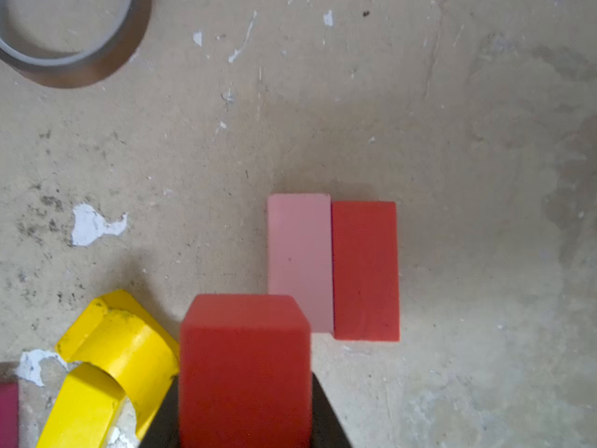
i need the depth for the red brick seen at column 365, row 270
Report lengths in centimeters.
15.4cm
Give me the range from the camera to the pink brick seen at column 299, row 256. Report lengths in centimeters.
15.0cm
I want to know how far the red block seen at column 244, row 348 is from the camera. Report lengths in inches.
2.8in
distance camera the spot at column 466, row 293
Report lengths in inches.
7.0in
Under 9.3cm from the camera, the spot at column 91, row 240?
no
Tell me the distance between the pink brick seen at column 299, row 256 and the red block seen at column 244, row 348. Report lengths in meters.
0.082m
